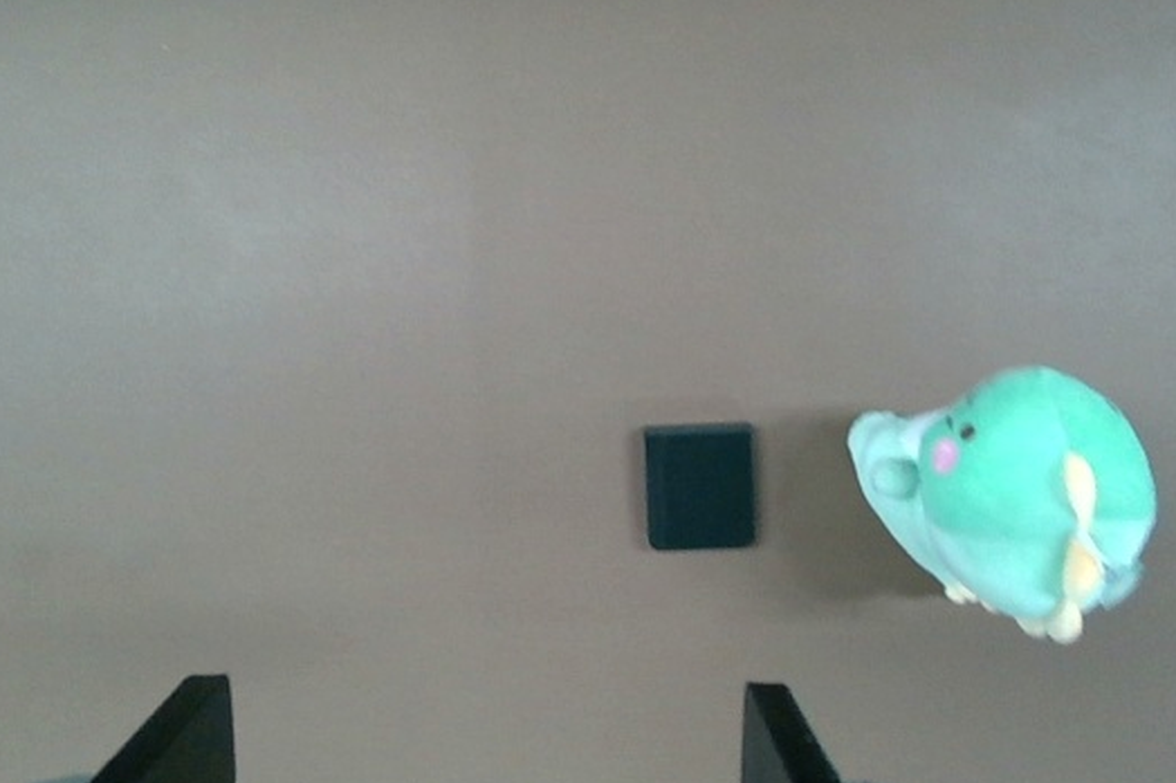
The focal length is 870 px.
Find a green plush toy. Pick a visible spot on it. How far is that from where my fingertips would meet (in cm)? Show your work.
Where the fingertips would meet: at (495, 703), depth ≈ 16.4 cm
Green plush toy: at (1013, 490), depth ≈ 40.6 cm
Forward = object depth - fingertip depth = 40.6 - 16.4 = 24.2 cm
Right of the fingertips ≈ 22.7 cm
Down from the fingertips ≈ -1.1 cm
Distance = √(forward² + right² + down²) = √(24.2² + 22.7² + (-1.1)²) = 33.2 cm
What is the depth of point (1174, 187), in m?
0.55
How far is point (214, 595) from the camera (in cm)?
63.1
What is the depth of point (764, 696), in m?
0.14
